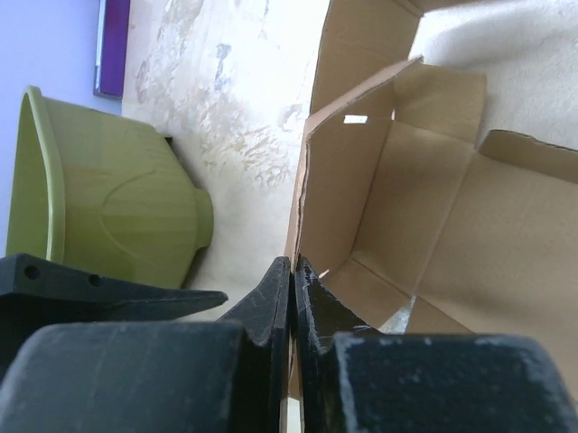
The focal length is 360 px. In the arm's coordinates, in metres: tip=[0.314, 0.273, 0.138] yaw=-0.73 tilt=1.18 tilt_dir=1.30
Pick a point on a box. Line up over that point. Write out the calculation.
Box: pixel (442, 225)
Where the gripper would land: (429, 261)
Error right in the picture ≈ 0.011 m
Error up in the picture ≈ 0.022 m
Picture right, in the arm's axes = (cos(yaw), sin(yaw)) = (cos(-0.73), sin(-0.73)) = (0.745, -0.667)
Picture up, in the arm's axes = (-sin(yaw), cos(yaw)) = (0.667, 0.745)
Move = error right * picture right + error up * picture up = 0.011 * (0.745, -0.667) + 0.022 * (0.667, 0.745) = (0.023, 0.009) m
New position = tip + move = (0.314, 0.273) + (0.023, 0.009) = (0.337, 0.282) m
Distance to move = sqrt(0.023^2 + 0.009^2) = 0.025 m
Already lined up (within 0.02 m)? 0.025 >= 0.02, so no
